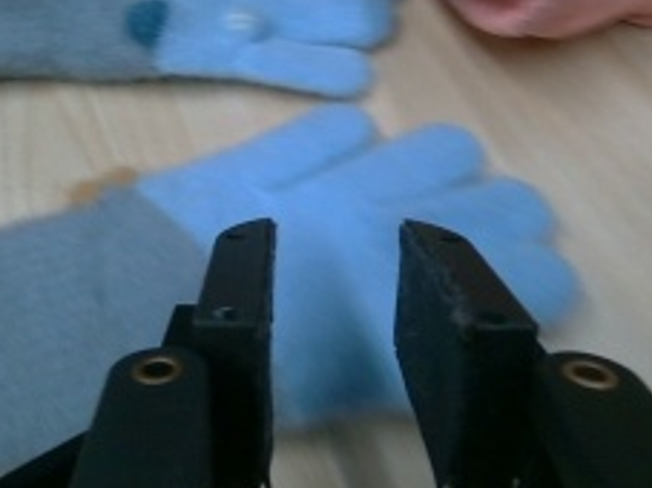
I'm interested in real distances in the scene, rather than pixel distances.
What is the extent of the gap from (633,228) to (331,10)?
0.098 meters

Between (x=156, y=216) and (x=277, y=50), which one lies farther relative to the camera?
(x=277, y=50)

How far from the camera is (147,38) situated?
0.571 ft

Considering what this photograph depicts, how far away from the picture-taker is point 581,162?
0.160 m

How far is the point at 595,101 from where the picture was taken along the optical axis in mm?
168

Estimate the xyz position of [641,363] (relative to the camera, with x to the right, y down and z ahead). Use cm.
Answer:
(6.6, 2.5, 13.7)

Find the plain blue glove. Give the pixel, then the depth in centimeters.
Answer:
[415,188], 14.9 centimeters

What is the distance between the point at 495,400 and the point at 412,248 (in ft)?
0.089

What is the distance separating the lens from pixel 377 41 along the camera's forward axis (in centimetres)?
17.8

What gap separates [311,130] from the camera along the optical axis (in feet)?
0.517

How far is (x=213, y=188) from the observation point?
146 mm

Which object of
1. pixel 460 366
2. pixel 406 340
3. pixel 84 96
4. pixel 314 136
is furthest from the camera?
pixel 84 96

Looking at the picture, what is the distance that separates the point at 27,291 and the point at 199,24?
0.302 ft

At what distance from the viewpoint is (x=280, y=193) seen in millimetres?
147

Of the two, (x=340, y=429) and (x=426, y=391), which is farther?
(x=340, y=429)

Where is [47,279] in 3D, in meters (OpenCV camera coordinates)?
(-0.059, 0.008, 0.128)

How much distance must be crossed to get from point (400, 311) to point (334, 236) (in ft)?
0.141

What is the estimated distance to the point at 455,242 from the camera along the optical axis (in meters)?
0.094
